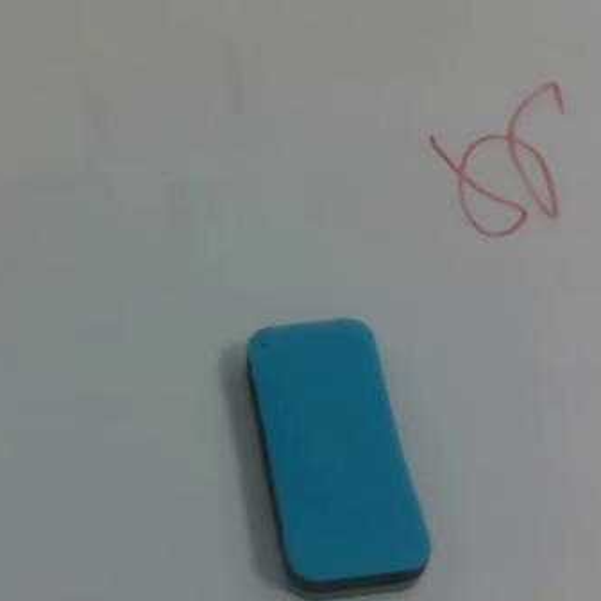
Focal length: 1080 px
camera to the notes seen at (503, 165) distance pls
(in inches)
Looks like 18.1 inches.

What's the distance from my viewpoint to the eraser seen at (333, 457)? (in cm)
Depth: 38.2 centimetres.

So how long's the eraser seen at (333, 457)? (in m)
That's around 0.105 metres.

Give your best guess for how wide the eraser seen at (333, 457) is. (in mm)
Roughly 49 millimetres.

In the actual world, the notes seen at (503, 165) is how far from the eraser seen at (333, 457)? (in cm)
It's about 16.6 centimetres.

